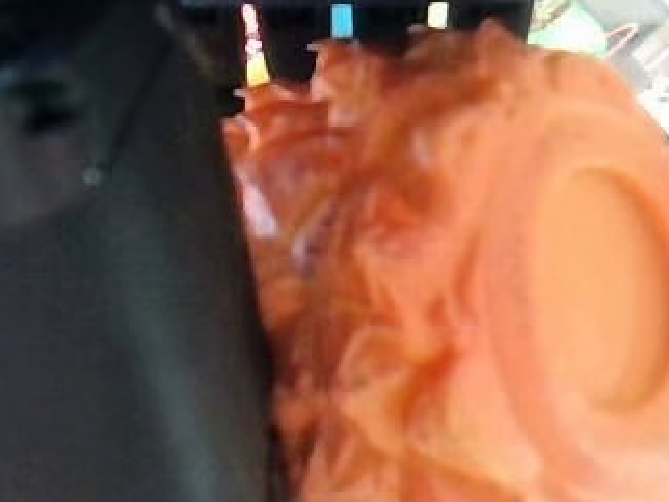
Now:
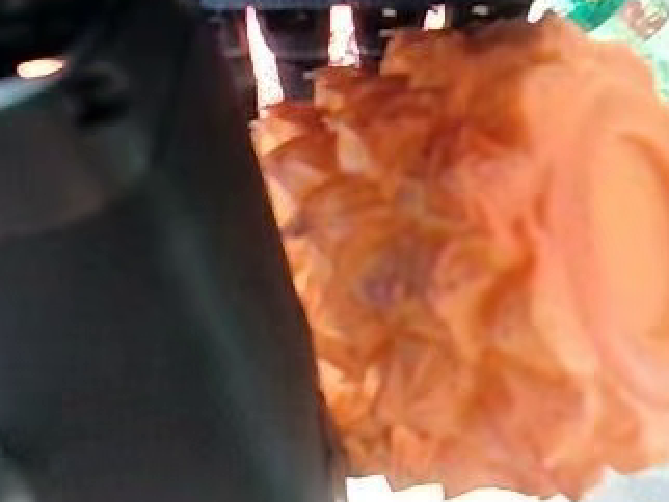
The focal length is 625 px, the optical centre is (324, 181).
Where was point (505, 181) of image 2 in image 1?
moved
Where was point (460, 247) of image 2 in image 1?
moved
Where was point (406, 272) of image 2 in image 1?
moved
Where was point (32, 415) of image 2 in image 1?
on the gripper
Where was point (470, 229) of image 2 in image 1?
moved
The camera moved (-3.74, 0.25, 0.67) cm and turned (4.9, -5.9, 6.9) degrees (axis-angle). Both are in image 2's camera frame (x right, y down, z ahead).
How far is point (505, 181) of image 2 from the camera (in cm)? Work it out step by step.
Same point in image 1: it moved, so can't triangulate
Depth by eye ≈ 7.9 cm
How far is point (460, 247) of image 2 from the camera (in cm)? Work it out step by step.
Same point in image 1: it moved, so can't triangulate
Depth by eye ≈ 8.1 cm
